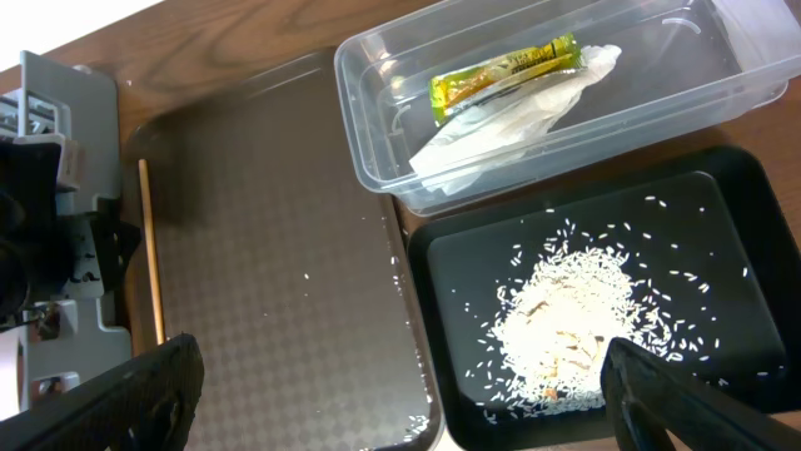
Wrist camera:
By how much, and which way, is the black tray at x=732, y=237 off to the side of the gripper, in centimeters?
right 26.6 cm
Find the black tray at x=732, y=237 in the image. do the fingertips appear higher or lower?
lower
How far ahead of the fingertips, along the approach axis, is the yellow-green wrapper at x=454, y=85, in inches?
12.6 in
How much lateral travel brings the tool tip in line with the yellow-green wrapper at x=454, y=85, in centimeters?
right 5.1 cm
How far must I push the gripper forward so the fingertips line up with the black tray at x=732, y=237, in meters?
0.217 m
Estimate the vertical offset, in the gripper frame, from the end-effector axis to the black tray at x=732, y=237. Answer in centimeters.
down 7.2 cm
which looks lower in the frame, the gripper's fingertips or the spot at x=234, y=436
the spot at x=234, y=436
